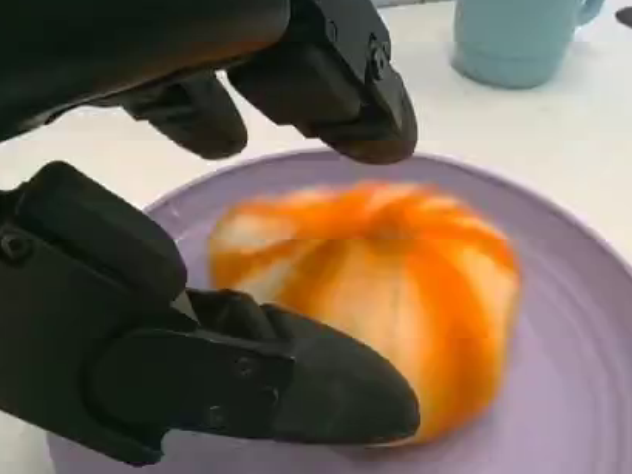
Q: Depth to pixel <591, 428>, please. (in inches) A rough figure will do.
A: 8 inches
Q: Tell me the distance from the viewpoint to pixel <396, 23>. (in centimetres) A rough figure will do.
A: 46 centimetres
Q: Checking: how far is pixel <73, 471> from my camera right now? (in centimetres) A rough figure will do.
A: 17 centimetres
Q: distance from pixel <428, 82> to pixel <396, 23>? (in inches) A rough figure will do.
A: 4 inches
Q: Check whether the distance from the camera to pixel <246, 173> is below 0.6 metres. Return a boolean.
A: True
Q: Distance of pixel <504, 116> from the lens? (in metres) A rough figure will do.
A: 0.36 metres
